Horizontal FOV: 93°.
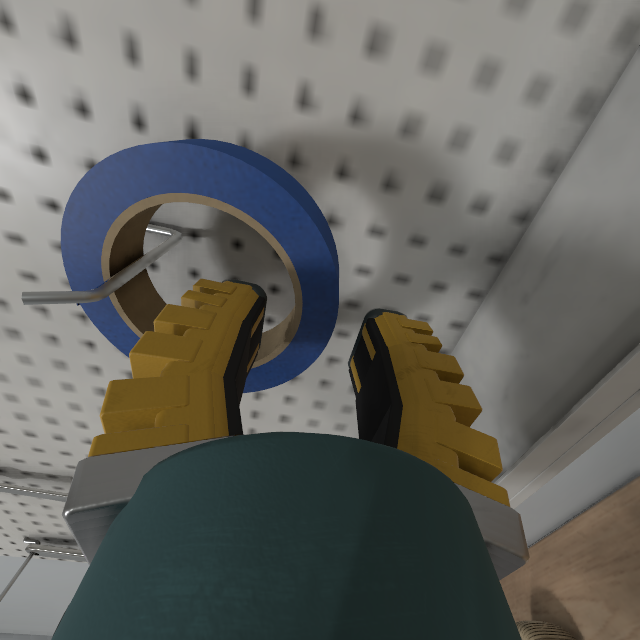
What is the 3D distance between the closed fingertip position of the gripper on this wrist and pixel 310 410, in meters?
0.159

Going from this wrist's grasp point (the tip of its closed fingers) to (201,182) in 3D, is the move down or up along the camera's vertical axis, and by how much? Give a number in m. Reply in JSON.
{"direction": "up", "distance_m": 0.055}

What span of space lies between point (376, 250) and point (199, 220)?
0.103 metres

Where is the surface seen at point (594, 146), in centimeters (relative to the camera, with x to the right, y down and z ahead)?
(12.6, -8.0, 13.9)

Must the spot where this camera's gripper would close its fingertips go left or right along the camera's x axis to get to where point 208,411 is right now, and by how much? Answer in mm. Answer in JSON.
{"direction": "left", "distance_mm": 20}

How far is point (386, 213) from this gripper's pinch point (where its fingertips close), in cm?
9.3

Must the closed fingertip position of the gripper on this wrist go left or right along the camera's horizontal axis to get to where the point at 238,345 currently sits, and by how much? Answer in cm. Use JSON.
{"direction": "left", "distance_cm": 1.9}

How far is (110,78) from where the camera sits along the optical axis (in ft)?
0.444

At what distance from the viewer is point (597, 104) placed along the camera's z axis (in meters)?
0.139

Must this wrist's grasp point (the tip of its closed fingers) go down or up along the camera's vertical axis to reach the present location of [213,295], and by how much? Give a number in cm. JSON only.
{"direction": "up", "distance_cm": 1.7}

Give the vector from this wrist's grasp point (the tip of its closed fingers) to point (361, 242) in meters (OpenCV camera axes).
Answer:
(0.028, -0.054, 0.059)

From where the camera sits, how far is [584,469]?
0.353 meters

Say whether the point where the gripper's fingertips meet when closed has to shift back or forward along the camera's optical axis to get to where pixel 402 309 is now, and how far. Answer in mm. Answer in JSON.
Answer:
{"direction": "forward", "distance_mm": 85}

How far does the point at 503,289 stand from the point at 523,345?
3.9 cm

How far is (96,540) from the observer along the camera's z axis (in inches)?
1.95

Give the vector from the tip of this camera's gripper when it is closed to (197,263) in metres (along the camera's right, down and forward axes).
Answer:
(-0.071, -0.044, 0.067)

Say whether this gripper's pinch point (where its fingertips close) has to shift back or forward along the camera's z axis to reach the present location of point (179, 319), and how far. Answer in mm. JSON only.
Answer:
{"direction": "back", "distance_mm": 32}

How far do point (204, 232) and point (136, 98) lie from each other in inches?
2.55

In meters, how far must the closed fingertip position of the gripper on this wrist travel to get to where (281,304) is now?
0.088

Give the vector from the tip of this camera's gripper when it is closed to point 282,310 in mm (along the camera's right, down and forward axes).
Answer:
(-21, -16, 86)
